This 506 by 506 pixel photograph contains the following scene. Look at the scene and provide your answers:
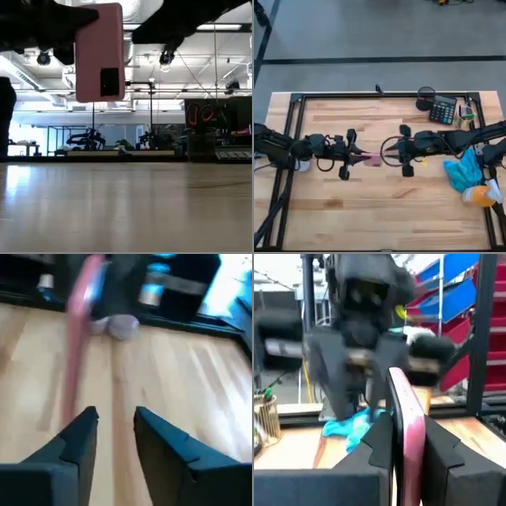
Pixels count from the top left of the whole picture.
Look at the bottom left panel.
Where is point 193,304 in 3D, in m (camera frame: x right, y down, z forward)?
(0.056, -0.064, 0.199)

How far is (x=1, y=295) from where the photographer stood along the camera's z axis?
1.639 feet

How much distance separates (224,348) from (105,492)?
0.465 metres

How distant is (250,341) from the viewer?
24.22 inches

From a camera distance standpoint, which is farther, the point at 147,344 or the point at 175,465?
the point at 147,344

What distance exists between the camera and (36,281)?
7.55 inches

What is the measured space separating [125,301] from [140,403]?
0.248m

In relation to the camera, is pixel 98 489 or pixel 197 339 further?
pixel 197 339

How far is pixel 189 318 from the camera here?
0.201 m

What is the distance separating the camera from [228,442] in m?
0.392

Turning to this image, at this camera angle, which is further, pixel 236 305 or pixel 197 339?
pixel 236 305

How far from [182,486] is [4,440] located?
0.994ft

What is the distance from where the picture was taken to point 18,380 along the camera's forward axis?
371mm

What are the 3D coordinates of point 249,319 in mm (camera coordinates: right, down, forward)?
(1303, -637, 2566)

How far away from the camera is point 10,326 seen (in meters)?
0.463

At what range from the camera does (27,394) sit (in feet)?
1.171

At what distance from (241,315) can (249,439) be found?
2.572 meters
